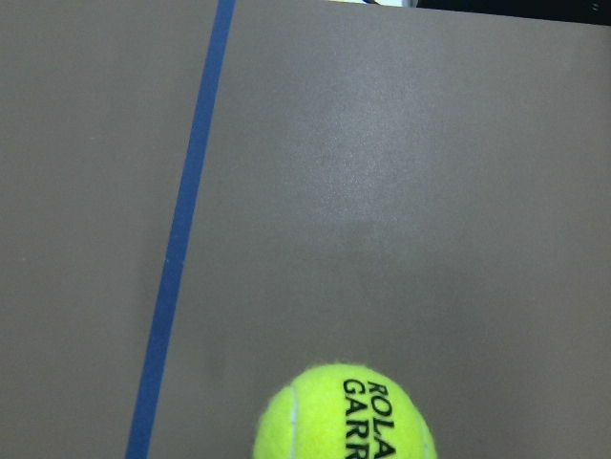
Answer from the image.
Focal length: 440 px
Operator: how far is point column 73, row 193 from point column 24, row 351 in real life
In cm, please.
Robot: about 8.3 cm
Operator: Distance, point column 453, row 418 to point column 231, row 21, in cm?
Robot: about 25.1 cm
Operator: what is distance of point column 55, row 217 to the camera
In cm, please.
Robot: about 23.2 cm
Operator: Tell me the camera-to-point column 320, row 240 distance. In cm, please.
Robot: about 23.1 cm
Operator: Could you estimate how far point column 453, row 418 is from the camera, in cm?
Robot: about 20.8 cm
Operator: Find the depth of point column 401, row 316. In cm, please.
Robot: about 22.0 cm
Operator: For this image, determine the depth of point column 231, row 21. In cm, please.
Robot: about 26.7 cm
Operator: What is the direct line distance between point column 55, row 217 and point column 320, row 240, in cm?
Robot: about 14.0 cm
